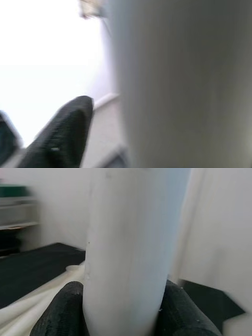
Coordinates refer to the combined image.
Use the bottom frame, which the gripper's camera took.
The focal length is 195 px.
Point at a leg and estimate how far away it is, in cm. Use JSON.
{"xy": [131, 245], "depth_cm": 5.8}
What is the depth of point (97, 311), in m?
0.066
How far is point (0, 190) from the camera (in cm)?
85.6
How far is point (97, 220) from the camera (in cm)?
6.1
